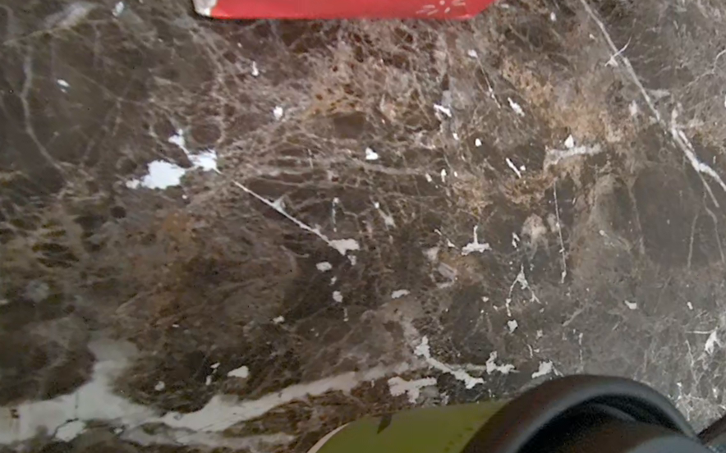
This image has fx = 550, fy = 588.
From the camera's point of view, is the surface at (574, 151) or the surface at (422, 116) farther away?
The surface at (574, 151).
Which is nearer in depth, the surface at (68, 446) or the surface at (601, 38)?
The surface at (68, 446).
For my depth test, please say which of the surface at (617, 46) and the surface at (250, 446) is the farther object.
The surface at (617, 46).
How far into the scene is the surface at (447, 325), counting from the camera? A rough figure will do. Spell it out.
Two hundred fifteen millimetres.
